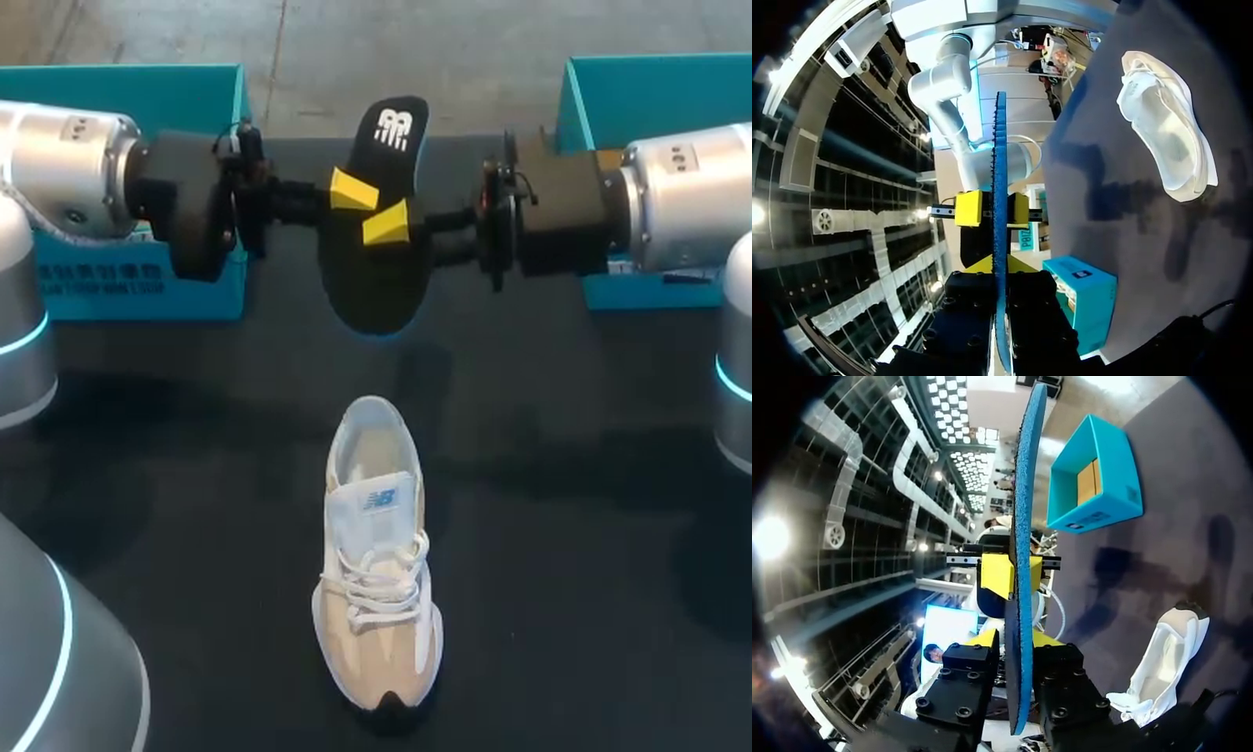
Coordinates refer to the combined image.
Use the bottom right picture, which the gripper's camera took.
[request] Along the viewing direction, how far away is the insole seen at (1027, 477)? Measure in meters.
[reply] 0.05
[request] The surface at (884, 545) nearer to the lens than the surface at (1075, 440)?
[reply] no
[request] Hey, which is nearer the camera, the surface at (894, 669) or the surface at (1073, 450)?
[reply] surface at (1073, 450)
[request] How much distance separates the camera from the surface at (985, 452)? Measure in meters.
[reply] 5.79
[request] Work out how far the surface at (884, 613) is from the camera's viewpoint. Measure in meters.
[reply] 4.26
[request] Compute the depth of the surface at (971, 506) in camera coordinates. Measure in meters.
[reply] 7.53
